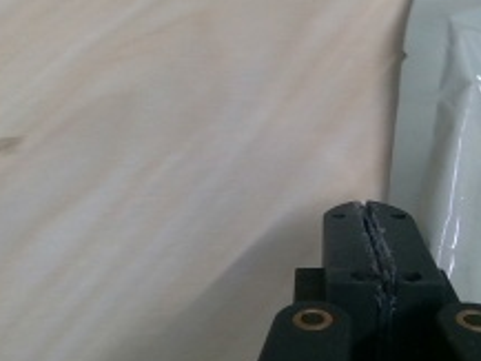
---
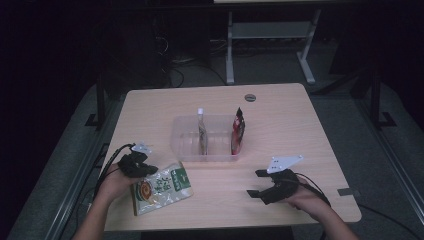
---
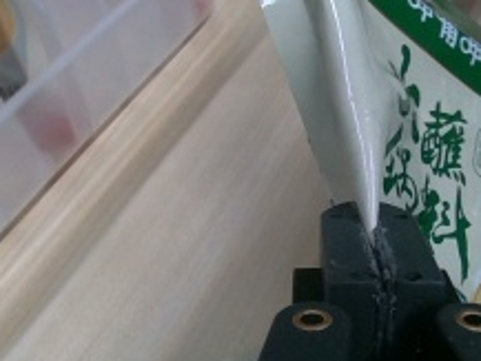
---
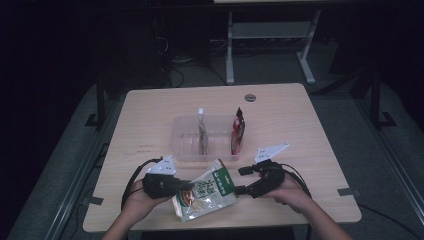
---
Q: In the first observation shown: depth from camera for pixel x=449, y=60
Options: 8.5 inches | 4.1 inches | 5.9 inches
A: 4.1 inches
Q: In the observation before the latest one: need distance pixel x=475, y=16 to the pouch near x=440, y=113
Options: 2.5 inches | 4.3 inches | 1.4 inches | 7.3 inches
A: 7.3 inches
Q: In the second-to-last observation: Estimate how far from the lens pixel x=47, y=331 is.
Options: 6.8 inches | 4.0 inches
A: 6.8 inches
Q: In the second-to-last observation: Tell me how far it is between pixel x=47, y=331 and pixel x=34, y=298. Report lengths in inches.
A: 0.5 inches
